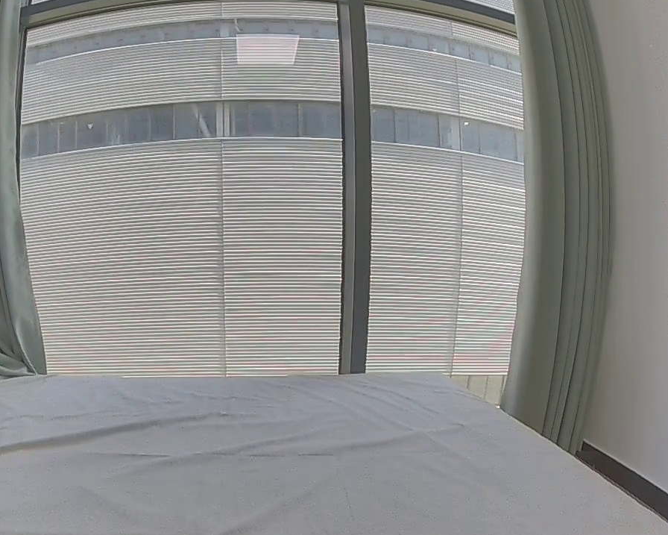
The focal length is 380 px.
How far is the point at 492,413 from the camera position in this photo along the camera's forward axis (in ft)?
3.547

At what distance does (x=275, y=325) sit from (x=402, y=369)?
56.3cm

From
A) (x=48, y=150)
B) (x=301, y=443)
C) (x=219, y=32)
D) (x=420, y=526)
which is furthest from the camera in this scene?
(x=219, y=32)

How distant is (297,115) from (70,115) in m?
0.946

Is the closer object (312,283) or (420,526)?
(420,526)

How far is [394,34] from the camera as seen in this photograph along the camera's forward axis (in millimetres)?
1676

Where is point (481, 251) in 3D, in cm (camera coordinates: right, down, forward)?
(63.2, -8.8, 168.6)

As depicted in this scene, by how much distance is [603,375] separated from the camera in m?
1.594

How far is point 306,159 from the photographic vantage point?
163.8 centimetres

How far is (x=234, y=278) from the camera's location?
5.060 feet

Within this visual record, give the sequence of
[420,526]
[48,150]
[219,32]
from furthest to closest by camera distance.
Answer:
1. [219,32]
2. [48,150]
3. [420,526]

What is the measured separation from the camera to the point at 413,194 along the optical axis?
5.359 ft

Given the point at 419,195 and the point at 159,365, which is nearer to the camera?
the point at 159,365

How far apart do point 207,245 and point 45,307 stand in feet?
2.429

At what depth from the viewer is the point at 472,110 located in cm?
171.4

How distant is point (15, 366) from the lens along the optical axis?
115.8 centimetres

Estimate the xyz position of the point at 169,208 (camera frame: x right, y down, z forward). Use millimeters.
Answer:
(-642, -259, 1482)

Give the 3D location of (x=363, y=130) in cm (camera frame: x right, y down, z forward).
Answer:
(12.3, -53.5, 154.7)

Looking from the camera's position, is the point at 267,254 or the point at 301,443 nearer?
the point at 301,443

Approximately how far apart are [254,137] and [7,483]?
147.2cm

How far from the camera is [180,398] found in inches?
41.66

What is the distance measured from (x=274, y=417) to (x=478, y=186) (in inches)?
51.49

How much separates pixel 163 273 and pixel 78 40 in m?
1.136
